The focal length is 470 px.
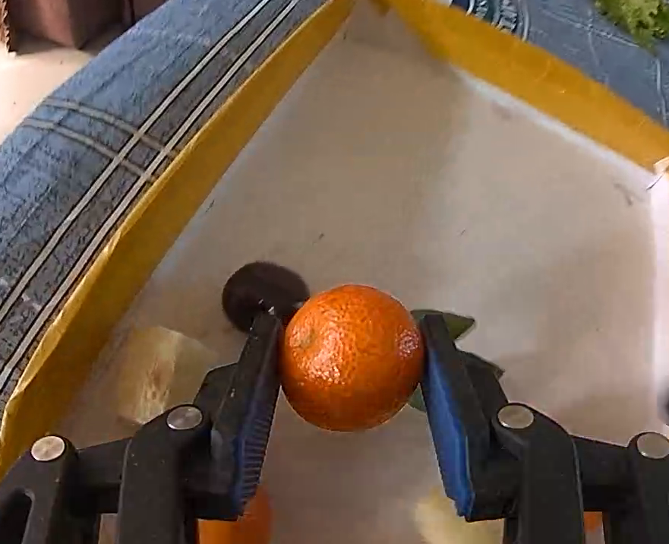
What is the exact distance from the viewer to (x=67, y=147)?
0.570ft

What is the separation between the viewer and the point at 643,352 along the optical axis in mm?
195

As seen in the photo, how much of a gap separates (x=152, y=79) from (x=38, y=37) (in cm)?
144.0

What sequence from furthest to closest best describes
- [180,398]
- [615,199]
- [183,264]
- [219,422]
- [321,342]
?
[615,199], [183,264], [180,398], [321,342], [219,422]

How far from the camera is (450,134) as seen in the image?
0.23 metres

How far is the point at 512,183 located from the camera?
0.23 metres

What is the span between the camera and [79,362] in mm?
127

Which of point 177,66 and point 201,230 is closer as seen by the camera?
point 201,230

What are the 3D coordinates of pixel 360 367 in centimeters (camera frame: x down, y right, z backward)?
(2.1, 0.6, -10.1)

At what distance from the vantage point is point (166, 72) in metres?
0.20

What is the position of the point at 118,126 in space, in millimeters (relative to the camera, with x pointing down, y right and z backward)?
(-62, -97, -185)

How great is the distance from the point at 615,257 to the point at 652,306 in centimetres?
3.5

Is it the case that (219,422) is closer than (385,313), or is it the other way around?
(219,422)

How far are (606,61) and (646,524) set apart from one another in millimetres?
375

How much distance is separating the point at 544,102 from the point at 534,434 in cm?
22.9

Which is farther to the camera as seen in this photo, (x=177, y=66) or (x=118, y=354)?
(x=177, y=66)

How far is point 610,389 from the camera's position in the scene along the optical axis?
18.3 cm

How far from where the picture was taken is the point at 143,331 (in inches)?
5.14

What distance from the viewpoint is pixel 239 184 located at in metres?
0.19

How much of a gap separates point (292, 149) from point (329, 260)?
5.5 centimetres

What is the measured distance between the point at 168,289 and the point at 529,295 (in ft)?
0.50

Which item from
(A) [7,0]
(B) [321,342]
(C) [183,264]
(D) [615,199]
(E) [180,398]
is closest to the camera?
(B) [321,342]

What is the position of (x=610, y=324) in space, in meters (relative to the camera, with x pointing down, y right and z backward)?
(0.030, 0.133, -0.199)
